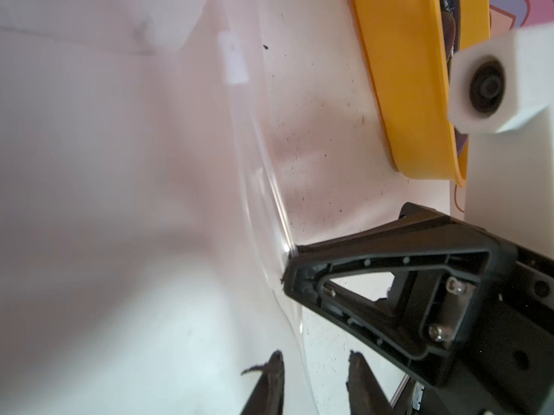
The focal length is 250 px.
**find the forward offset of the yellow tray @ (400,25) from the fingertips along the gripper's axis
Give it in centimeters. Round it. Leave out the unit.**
19

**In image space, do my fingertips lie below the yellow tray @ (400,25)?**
yes

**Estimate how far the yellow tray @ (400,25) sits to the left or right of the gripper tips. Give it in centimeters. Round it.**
7 to the right

